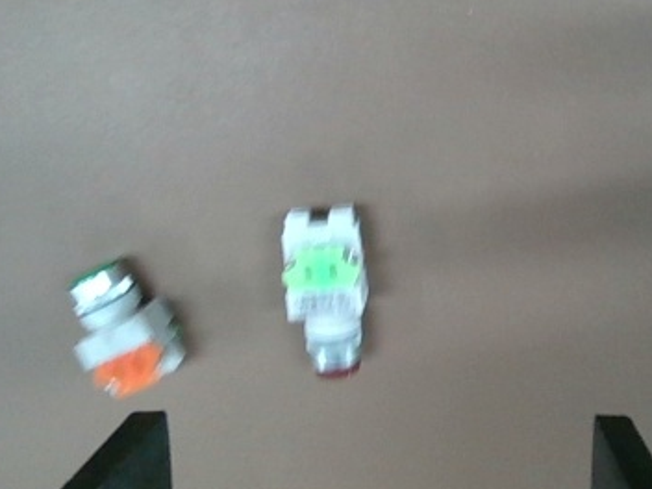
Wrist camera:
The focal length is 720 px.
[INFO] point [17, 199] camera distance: 15.5 in
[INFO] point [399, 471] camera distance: 16.0 in
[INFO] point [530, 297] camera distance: 14.5 in
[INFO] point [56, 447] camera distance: 16.9 in
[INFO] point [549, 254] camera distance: 14.2 in
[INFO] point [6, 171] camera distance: 15.3 in
